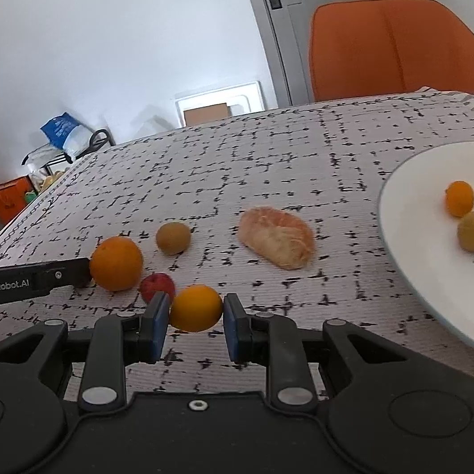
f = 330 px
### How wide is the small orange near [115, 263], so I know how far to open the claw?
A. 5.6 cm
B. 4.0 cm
B

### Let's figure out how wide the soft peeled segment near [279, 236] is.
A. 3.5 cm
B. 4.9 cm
A

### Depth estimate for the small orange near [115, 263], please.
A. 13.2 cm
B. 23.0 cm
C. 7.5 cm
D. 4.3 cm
B

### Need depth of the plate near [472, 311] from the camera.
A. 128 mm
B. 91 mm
A

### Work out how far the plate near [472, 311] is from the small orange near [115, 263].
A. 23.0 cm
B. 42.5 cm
A

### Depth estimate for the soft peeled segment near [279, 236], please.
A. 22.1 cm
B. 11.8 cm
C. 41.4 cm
A

